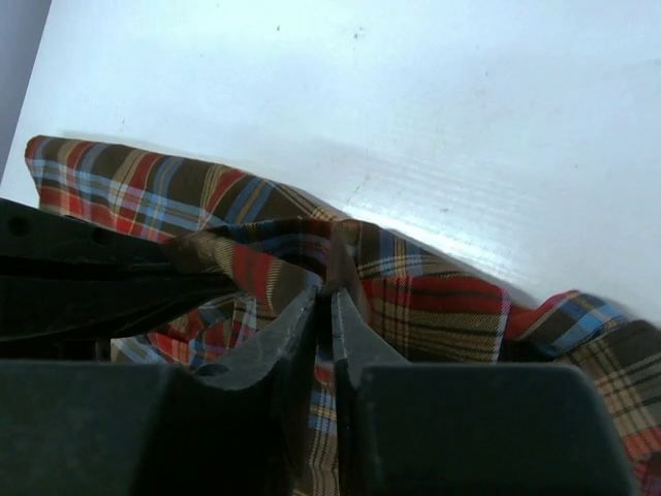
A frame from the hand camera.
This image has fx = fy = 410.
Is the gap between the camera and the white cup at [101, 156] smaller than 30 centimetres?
I don't see any white cup in this image.

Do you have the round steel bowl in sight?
no

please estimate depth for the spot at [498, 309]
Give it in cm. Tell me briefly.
18.6 centimetres, roughly.

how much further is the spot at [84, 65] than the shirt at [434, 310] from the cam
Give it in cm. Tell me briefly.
The spot at [84, 65] is farther by 31.1 centimetres.

